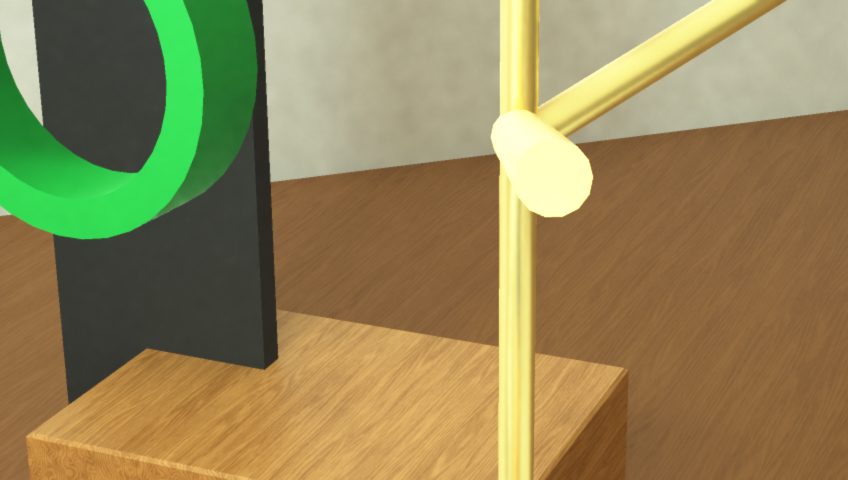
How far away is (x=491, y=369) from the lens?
199.0 centimetres

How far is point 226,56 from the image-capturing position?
1.489 feet

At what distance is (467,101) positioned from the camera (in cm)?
344.5

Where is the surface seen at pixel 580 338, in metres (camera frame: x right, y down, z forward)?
(0.234, 0.147, 2.684)

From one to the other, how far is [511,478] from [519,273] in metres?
0.053

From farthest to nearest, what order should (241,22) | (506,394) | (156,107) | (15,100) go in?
(156,107) → (15,100) → (241,22) → (506,394)

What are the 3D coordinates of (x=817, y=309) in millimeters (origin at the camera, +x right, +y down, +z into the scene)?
(607, 107, 2775)

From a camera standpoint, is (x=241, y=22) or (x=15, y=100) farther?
(x=15, y=100)

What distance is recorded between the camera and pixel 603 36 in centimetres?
349.7

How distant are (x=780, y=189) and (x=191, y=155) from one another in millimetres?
2925

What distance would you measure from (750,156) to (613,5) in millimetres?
394

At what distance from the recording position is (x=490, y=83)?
3.448 meters

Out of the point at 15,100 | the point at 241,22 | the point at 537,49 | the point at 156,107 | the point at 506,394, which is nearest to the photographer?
the point at 537,49

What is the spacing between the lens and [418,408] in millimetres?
1902

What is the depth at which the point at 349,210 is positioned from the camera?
3.213 meters

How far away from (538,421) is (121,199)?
1427 mm

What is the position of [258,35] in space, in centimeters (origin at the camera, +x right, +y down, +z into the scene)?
(-17.3, -21.4, 187.8)

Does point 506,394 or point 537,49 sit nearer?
point 537,49

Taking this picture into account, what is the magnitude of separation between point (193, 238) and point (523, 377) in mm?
1579

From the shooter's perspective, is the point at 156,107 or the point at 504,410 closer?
the point at 504,410

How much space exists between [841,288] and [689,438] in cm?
59.5

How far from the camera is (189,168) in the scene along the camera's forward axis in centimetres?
45.8

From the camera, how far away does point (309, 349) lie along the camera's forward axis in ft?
6.710
